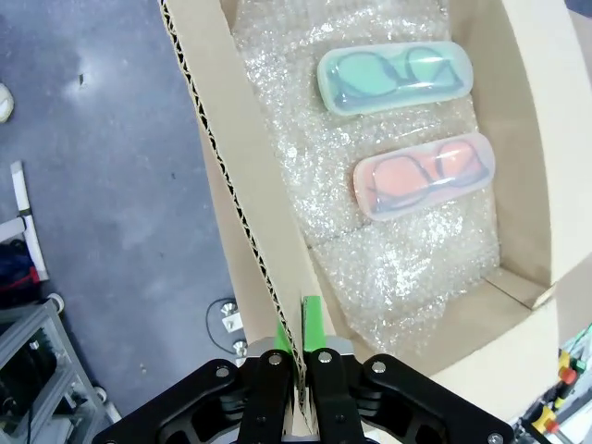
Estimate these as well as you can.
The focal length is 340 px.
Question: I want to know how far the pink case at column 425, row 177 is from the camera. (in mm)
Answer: 347 mm.

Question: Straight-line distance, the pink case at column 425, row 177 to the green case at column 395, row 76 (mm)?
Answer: 113 mm.

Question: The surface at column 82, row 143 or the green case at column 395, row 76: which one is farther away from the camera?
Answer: The surface at column 82, row 143.

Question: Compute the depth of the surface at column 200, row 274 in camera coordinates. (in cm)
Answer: 124 cm.

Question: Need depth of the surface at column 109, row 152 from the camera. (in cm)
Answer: 108 cm.

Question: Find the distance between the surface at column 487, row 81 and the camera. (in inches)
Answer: 13 in.

